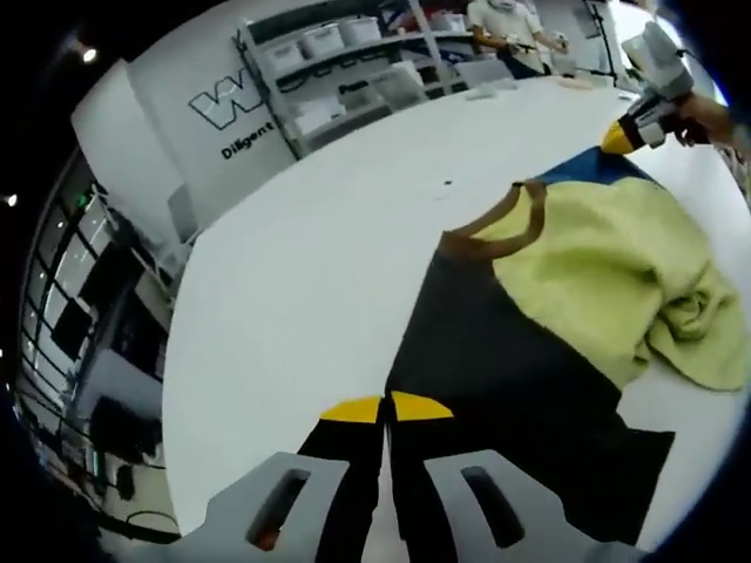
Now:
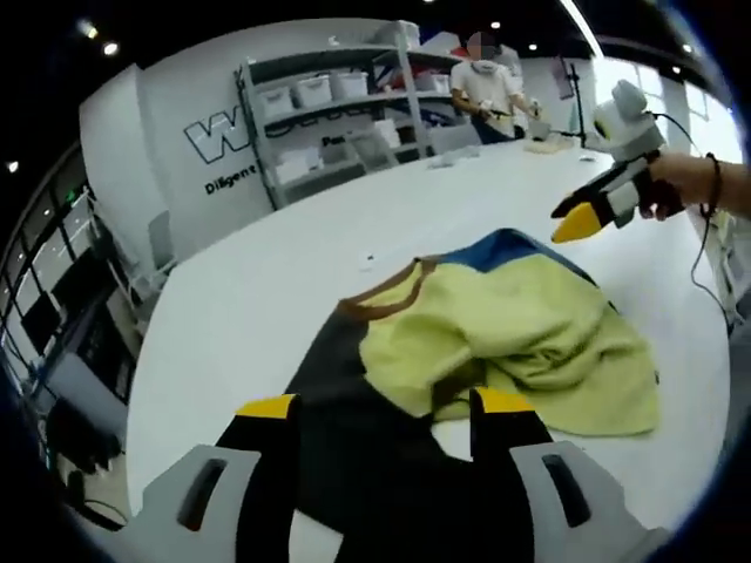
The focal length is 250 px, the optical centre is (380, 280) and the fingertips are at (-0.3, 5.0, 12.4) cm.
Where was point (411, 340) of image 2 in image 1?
[571, 282]
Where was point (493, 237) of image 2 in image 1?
[590, 154]
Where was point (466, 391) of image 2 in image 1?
[643, 347]
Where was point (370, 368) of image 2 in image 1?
[541, 321]
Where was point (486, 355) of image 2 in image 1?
[669, 299]
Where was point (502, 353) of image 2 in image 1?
[677, 295]
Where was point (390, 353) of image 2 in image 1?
[552, 299]
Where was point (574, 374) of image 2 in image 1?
[709, 321]
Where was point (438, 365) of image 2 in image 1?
[637, 312]
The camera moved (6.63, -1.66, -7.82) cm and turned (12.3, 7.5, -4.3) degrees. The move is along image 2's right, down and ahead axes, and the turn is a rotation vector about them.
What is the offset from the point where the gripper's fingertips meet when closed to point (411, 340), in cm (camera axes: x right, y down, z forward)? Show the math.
Same point in image 1: (571, 282)
Lens distortion: too large to triangulate
Depth ≈ 20.9 cm
Right of the camera = (x - centre x) * depth / focal length = (411 - 380) * 20.9 / 250 = 2.6 cm
Down from the camera = (y - centre y) * depth / focal length = (340 - 280) * 20.9 / 250 = 5.0 cm
From the fingertips = (right, down, depth) - fingertips = (2.6, 5.0, 20.9) - (-0.3, 5.0, 12.4) = (2.9, 0.0, 8.5) cm
Between the fingers? no
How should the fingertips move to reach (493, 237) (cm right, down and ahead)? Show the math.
Same point in image 1: (590, 154)
Lens distortion: too large to triangulate
Depth ≈ 31.3 cm
Right of the camera ≈ 15.4 cm
Down from the camera ≈ -5.9 cm
From the fingertips = (right, down, depth) - fingertips = (15.4, -5.9, 31.3) - (-0.3, 5.0, 12.4) = (15.7, -10.9, 18.9) cm
Between the fingers? no
